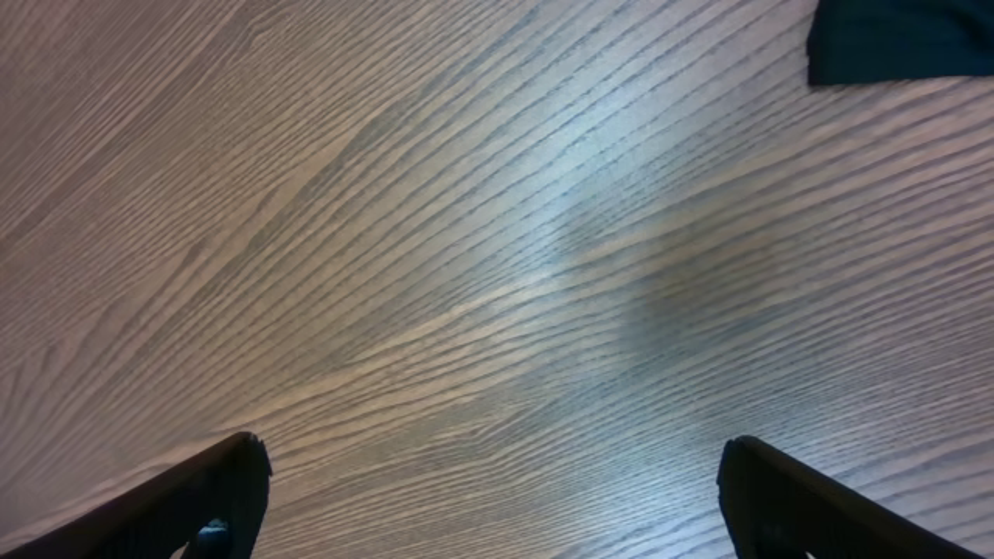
The separation between the fingertips and the black fabric at pixel (881, 39) measures 24.9 cm.
